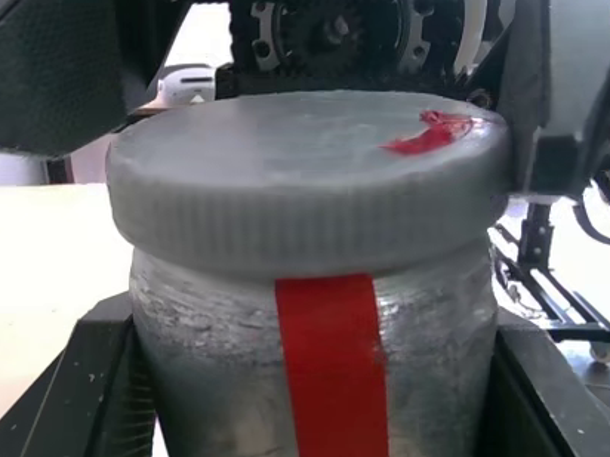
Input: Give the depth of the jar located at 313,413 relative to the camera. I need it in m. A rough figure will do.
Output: approximately 0.06 meters
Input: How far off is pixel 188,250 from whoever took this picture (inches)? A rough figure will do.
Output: approximately 2 inches
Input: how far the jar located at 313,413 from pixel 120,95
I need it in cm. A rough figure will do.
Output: approximately 8 centimeters
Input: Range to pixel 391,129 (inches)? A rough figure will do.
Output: approximately 3 inches
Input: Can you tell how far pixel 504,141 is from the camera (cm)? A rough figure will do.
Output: approximately 7 centimeters
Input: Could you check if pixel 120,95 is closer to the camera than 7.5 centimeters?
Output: no
